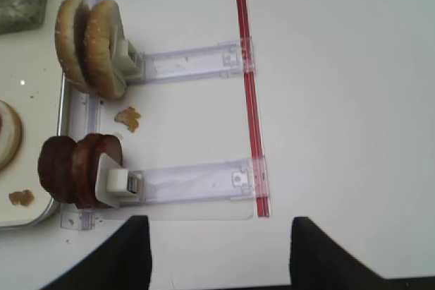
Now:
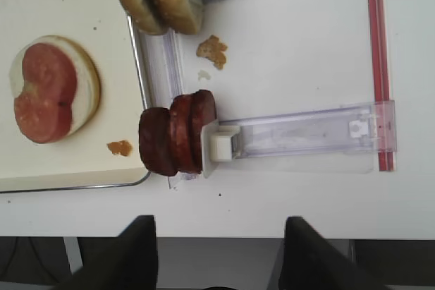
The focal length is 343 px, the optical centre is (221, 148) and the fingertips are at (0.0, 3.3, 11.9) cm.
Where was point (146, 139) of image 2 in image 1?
[47, 153]
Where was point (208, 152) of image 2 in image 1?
[104, 180]
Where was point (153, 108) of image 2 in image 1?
[61, 136]
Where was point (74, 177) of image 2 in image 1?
out of view
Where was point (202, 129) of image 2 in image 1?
[101, 155]
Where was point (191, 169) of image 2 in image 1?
[86, 200]
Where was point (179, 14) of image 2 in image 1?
[101, 69]
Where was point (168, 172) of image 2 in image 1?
[60, 195]
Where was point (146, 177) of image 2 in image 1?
[40, 219]
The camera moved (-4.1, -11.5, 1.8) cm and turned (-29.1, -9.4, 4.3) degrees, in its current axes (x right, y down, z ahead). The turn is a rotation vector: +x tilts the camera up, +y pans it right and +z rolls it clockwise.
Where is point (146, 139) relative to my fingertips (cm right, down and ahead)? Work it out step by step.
In image 1: (47, 153)
Lens distortion: small
With the camera's turn undone = (47, 153) rotated by (29.1, 9.4, -4.3) degrees = (92, -17)
Parallax in y = -17 - 139 = -156 px
Pixels from centre = -17 - 148 = -165 px
Depth = (focal length * move down - pixels from centre * move ahead) / parallax = (343 * (-11.5) - (-165) * 1.8) / (-156) = (-3944.5 - (-297)) / (-156) = -3647.5 / (-156) = 23.4 cm
Right of the camera = (x - centre x) * depth / focal length = (146 - 221) * 23.4 / 343 = -5.1 cm
Down from the camera = (y - centre y) * depth / focal length = (139 - 148) * 23.4 / 343 = -0.6 cm
From the fingertips = (right, down, depth) - fingertips = (-5.1, -0.6, 23.4) - (0.0, 3.3, 11.9) = (-5.1, -3.9, 11.5) cm
If I closed now, would that point be between the fingertips? no
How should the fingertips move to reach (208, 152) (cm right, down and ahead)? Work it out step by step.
In image 1: (104, 180)
Lens distortion: small
With the camera's turn undone = (104, 180) rotated by (29.1, 9.4, -4.3) degrees = (154, 7)
Parallax in y = 7 - 152 = -145 px
Pixels from centre = 7 - 148 = -141 px
Depth = (focal length * move down - pixels from centre * move ahead) / parallax = (343 * (-11.5) - (-141) * 1.8) / (-145) = (-3944.5 - (-253.8)) / (-145) = -3690.7 / (-145) = 25.5 cm
Right of the camera = (x - centre x) * depth / focal length = (208 - 221) * 25.5 / 343 = -1.0 cm
Down from the camera = (y - centre y) * depth / focal length = (152 - 148) * 25.5 / 343 = 0.3 cm
From the fingertips = (right, down, depth) - fingertips = (-1.0, 0.3, 25.5) - (0.0, 3.3, 11.9) = (-1.0, -3.0, 13.6) cm
If I closed now, would that point be between the fingertips? no
